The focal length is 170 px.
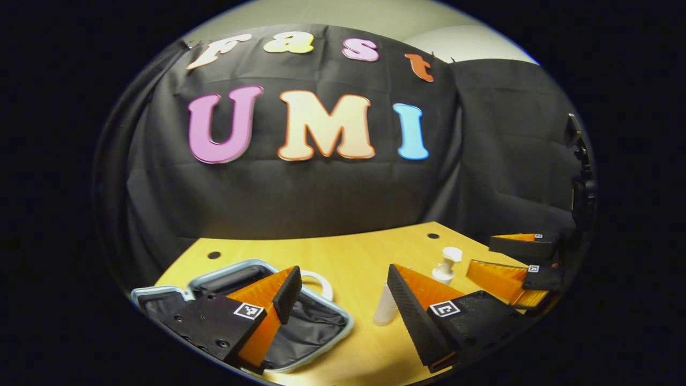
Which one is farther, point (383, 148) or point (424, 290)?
point (383, 148)

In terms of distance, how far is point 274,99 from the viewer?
19.61 inches

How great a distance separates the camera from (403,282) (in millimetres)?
104

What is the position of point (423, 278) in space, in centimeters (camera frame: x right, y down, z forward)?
(6.2, 7.2, 10.7)

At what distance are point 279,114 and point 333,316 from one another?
2.155ft

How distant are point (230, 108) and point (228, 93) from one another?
90 millimetres

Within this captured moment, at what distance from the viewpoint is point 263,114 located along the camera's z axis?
49.8 cm

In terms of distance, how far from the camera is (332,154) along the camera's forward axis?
585mm

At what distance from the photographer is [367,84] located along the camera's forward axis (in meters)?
0.566

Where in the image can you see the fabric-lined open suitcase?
[316, 327]

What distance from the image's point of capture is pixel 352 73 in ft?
1.785

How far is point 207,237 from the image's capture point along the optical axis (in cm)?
53.7

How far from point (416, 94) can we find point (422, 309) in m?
0.866

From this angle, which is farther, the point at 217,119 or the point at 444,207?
the point at 444,207

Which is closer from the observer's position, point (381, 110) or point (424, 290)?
point (424, 290)

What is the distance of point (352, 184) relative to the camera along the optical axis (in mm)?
620

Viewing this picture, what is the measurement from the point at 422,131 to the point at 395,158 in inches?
8.07

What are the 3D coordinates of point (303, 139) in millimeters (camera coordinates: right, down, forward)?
(-133, -216, 541)
